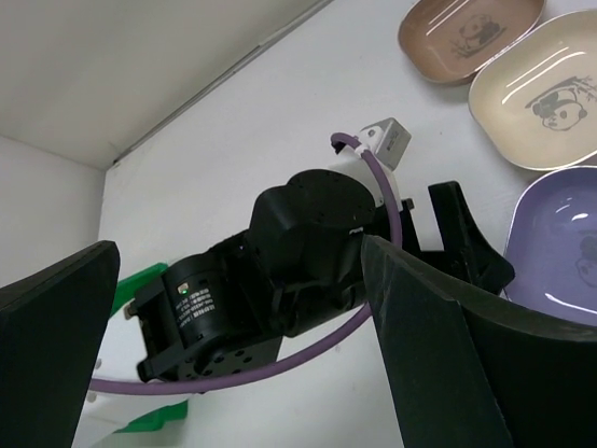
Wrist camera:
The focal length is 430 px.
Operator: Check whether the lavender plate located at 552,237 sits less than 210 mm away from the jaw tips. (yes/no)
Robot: No
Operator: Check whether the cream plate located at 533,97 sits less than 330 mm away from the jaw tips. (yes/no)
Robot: No
